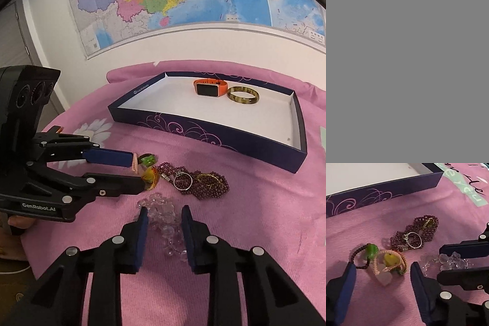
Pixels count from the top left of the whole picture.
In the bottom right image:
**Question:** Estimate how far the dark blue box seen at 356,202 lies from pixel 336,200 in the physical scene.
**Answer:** 2.5cm.

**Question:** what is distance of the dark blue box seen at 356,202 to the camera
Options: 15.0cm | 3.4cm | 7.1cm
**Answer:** 15.0cm

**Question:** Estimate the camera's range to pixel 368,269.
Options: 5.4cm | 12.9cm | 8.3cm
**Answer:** 12.9cm

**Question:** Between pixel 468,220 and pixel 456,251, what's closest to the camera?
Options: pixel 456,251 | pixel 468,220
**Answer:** pixel 456,251

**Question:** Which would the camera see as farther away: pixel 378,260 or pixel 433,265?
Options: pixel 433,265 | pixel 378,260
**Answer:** pixel 433,265

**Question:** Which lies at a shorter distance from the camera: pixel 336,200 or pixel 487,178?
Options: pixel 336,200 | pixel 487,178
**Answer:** pixel 336,200

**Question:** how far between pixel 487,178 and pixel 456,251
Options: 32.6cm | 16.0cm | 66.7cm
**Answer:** 32.6cm

